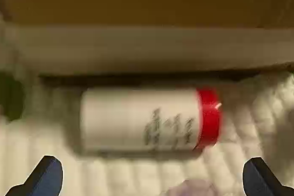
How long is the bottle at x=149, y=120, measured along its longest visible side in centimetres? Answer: 7.7
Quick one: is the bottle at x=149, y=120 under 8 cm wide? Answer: Yep.
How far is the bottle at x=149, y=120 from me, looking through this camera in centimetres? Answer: 13.5
